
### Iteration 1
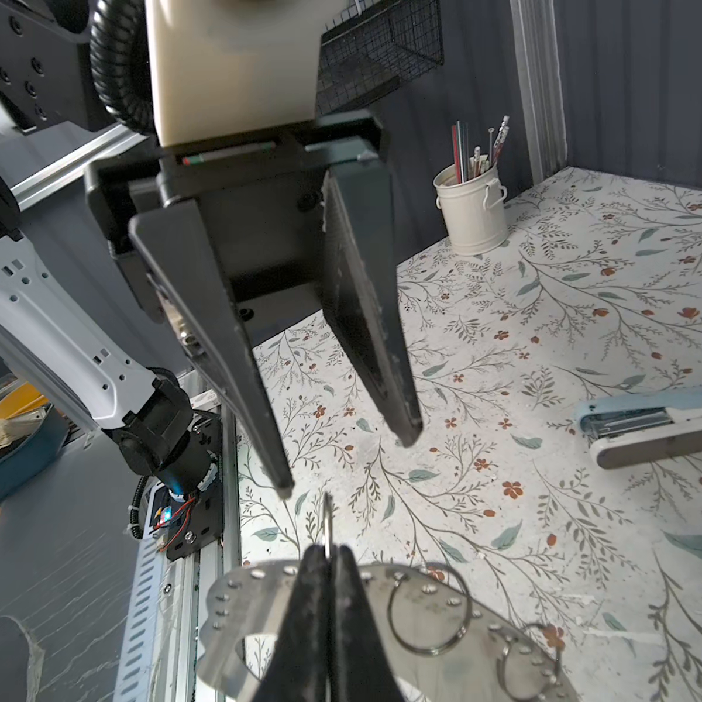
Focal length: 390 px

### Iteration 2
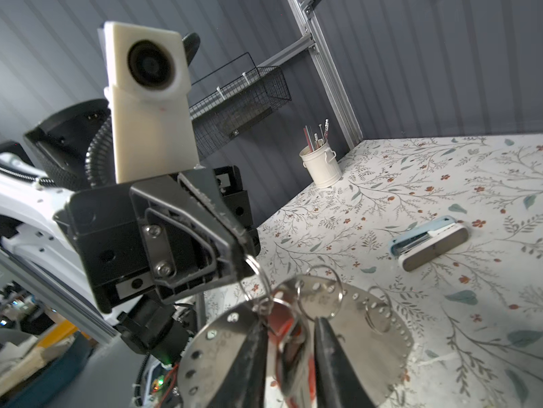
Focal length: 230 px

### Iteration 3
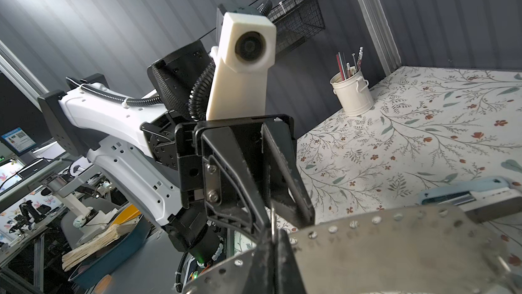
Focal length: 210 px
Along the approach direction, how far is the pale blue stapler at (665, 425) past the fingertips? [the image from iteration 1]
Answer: about 18 centimetres
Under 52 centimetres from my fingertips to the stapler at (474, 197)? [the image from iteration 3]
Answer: yep
